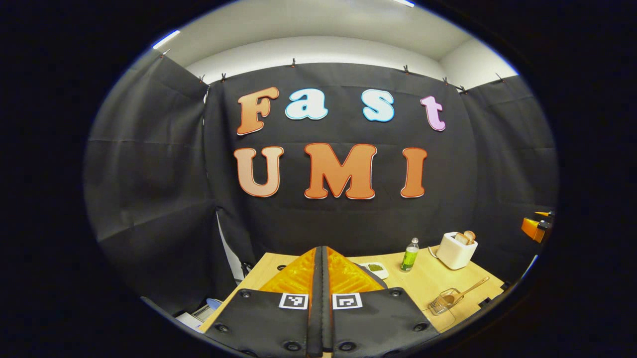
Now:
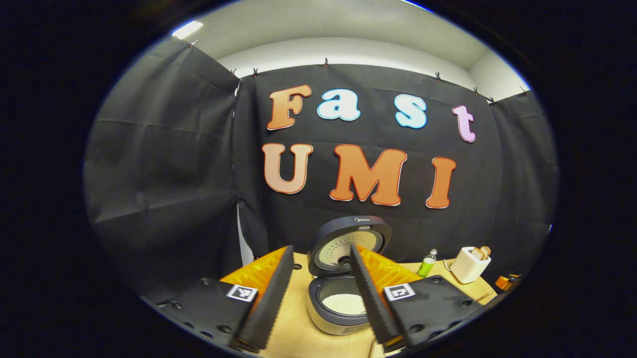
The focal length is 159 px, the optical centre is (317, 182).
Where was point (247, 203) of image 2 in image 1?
[225, 210]
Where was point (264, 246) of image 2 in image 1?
[248, 251]
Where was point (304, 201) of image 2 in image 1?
[280, 203]
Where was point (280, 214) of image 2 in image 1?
[259, 217]
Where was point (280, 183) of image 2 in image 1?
[255, 187]
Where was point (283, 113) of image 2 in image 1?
[252, 117]
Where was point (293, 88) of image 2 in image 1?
[261, 91]
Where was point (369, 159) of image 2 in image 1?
[339, 156]
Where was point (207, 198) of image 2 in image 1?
[186, 209]
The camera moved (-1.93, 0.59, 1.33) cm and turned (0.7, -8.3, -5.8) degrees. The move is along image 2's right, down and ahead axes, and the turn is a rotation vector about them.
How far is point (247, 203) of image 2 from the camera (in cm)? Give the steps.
In image 1: (225, 210)
Lens distortion: too large to triangulate
Estimated depth ~ 103.3 cm
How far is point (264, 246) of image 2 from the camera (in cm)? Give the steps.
In image 1: (248, 251)
Lens distortion: too large to triangulate
Estimated depth ~ 108.1 cm
